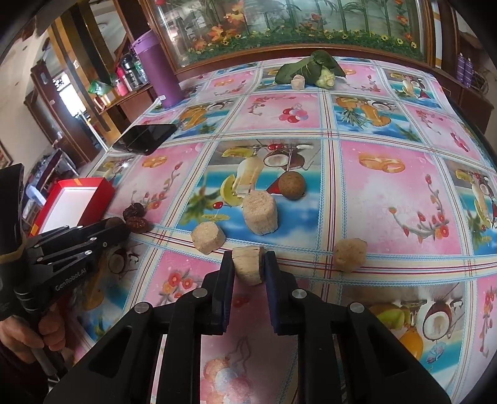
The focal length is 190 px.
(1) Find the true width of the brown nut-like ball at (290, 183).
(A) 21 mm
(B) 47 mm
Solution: A
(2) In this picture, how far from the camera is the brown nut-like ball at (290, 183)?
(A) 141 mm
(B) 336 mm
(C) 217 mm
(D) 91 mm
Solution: A
